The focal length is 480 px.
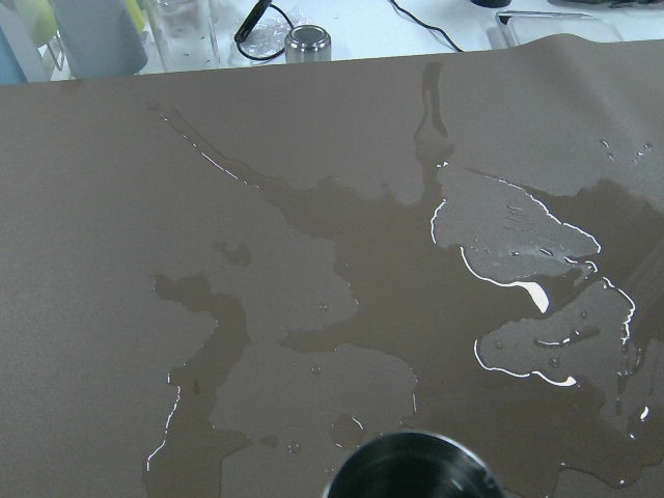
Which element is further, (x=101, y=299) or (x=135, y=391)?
(x=101, y=299)

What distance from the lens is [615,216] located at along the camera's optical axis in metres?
0.33

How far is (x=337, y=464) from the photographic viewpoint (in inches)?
9.10

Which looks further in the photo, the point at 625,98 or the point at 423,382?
the point at 625,98

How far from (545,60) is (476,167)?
167 millimetres

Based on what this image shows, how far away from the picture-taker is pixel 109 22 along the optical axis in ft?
1.45

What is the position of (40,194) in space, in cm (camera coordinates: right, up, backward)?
(-20.7, 4.1, -34.1)

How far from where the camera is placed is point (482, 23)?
0.72 meters

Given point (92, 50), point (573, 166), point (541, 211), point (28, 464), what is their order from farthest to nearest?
1. point (92, 50)
2. point (573, 166)
3. point (541, 211)
4. point (28, 464)

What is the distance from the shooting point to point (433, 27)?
70.4 centimetres

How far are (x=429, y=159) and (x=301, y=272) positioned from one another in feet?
0.46

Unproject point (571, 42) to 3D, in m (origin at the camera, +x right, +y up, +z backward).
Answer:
(0.227, 0.199, -0.457)

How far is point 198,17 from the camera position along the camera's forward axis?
1.501ft

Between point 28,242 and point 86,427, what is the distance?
142 mm

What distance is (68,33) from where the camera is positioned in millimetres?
438

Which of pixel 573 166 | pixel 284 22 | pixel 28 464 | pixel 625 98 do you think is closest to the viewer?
pixel 28 464

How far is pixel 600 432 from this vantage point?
242 millimetres

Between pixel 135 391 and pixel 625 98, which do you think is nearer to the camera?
pixel 135 391

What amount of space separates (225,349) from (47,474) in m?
0.10

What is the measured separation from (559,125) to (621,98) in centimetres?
7.5

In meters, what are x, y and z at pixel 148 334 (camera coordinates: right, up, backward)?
(-0.104, -0.047, -0.274)

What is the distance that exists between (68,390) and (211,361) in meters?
0.07

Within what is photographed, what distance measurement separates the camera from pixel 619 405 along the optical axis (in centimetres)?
25.0
